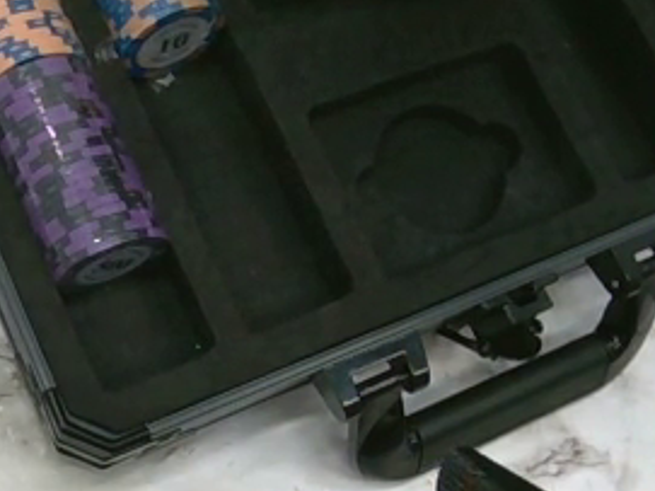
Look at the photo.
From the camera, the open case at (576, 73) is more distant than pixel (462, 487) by 10.5 inches.
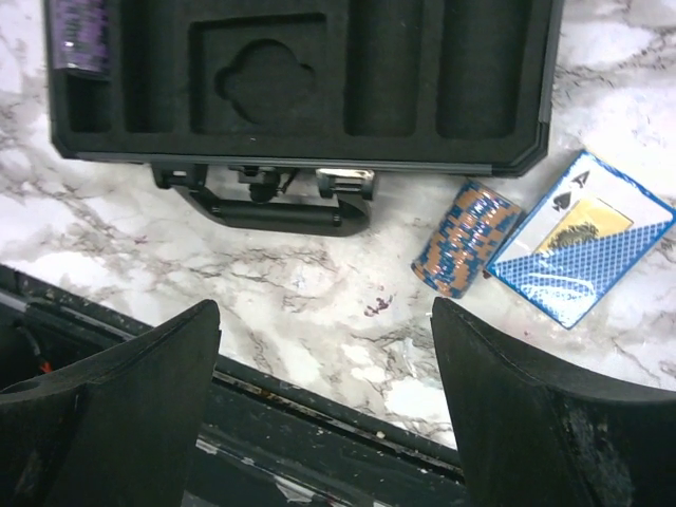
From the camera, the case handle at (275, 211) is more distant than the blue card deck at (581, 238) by 2.1 inches.
